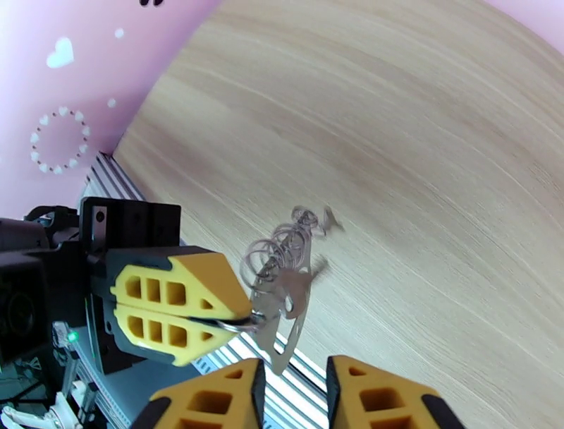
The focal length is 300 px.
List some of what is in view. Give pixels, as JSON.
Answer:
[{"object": "keyring", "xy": [278, 282]}]

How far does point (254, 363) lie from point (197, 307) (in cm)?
4.0

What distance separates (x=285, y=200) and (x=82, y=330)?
63.1cm

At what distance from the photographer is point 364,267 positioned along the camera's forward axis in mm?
376

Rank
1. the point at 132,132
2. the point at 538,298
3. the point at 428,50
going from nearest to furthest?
the point at 538,298
the point at 428,50
the point at 132,132

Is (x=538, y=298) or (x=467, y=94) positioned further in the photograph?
(x=467, y=94)

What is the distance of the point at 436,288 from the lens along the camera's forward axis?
0.34 meters

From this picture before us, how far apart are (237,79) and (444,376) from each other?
0.57 m

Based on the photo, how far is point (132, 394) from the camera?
1.620ft

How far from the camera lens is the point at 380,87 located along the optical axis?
0.39 m

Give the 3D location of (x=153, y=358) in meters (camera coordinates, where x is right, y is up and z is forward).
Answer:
(-0.066, -0.064, 0.118)

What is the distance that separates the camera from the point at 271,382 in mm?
401

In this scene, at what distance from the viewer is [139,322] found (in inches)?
4.81

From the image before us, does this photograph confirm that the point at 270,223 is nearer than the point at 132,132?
Yes

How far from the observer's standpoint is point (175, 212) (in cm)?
17.6

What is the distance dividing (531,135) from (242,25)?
561 mm

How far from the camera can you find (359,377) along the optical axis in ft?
0.24

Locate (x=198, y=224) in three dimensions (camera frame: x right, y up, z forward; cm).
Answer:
(-15.4, -0.1, 46.7)
